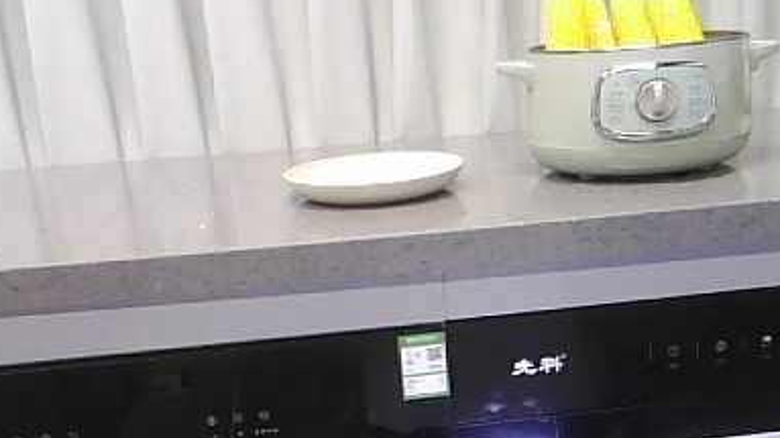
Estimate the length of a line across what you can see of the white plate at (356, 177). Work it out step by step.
Actual span ~ 18.8 cm
Opposite edges: (284, 177), (455, 177)
Span in pixels = 455 - 284 = 171 px
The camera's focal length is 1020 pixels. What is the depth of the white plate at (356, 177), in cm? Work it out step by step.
Depth = focal length * actual span / span in pixels = 1020 * 18.8 / 171 = 112.1 cm
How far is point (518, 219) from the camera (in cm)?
94.1
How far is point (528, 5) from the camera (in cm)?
147.1
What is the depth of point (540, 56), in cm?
106.3
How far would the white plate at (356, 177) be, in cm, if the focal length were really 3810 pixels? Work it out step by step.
Depth = focal length * actual span / span in pixels = 3810 * 18.8 / 171 = 418.9 cm
